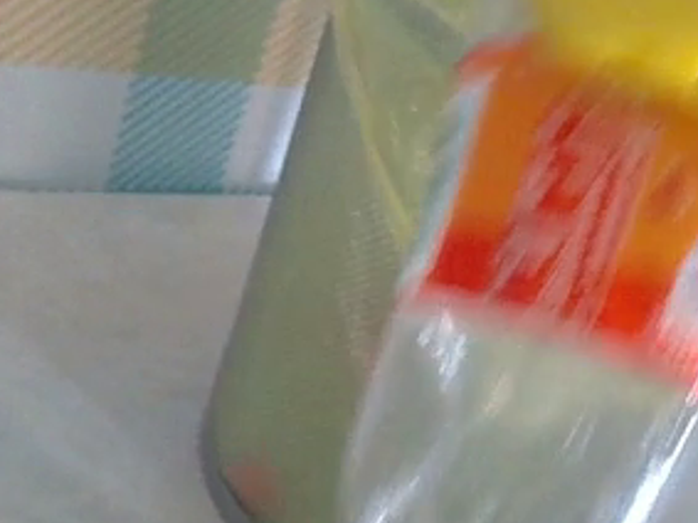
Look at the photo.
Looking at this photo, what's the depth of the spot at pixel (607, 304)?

approx. 129 millimeters

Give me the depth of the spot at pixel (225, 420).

approx. 490 millimeters

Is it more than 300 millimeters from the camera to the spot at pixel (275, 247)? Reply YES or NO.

YES

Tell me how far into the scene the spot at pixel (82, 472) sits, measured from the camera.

approx. 483 millimeters

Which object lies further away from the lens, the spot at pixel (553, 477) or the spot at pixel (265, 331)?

the spot at pixel (265, 331)

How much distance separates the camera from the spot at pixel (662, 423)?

approx. 129 millimeters

